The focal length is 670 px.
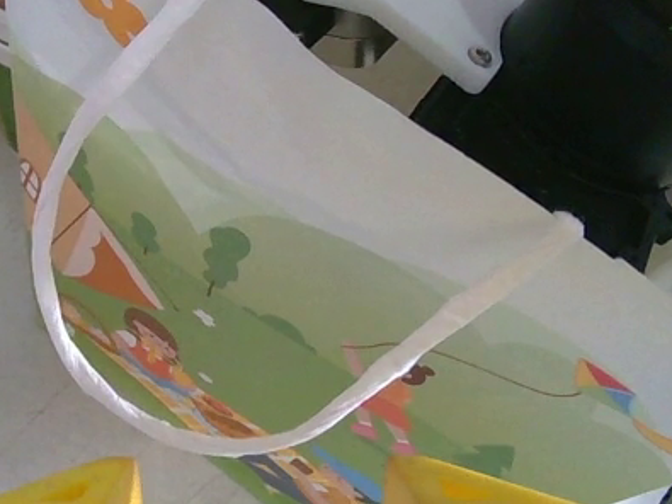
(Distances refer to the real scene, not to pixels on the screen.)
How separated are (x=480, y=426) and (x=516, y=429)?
0.010 metres

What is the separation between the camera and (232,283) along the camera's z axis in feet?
0.597

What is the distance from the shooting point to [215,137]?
141mm

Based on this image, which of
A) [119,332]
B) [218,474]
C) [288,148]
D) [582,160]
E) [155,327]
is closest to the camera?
[288,148]

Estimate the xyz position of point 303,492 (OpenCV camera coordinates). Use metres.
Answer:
(-0.014, 0.102, 0.284)

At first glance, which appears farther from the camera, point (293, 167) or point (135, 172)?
point (135, 172)

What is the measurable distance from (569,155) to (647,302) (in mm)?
57

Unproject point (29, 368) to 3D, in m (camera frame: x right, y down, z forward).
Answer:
(-0.153, 0.059, 0.320)

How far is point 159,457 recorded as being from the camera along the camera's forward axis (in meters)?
0.321

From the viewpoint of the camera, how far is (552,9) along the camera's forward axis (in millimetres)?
146

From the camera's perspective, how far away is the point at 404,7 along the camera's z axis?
0.163m

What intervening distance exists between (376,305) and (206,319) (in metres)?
0.077

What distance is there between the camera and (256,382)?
0.725 feet

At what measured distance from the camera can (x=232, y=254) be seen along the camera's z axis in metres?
0.170

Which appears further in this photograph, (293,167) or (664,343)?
(293,167)

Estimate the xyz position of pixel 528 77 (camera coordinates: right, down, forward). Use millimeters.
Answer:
(43, -39, 155)

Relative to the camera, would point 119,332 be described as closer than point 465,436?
No

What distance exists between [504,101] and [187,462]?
24.2 cm

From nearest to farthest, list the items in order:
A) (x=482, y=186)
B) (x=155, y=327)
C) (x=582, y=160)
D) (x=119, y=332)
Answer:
(x=482, y=186) → (x=582, y=160) → (x=155, y=327) → (x=119, y=332)

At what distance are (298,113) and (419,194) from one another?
0.088 ft

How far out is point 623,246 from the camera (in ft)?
0.514

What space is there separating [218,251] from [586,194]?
3.52 inches

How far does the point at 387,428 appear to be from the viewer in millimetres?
197
